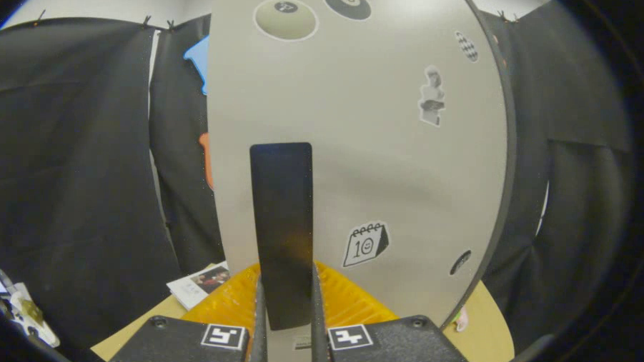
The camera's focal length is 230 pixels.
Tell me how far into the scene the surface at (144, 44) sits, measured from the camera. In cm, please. That's 68.4 cm.
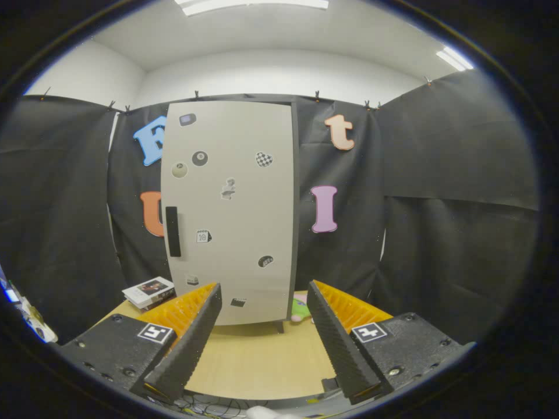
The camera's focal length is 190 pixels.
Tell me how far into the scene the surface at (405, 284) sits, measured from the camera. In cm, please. That's 82.2 cm.
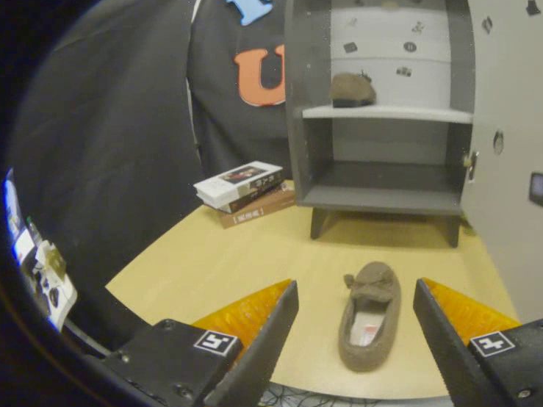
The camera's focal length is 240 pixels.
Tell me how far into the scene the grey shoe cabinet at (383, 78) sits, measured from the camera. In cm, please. That's 51.2 cm.
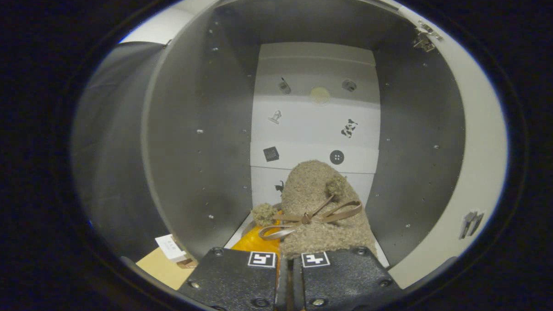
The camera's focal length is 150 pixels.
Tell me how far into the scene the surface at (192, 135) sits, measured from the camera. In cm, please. That's 17.9 cm.
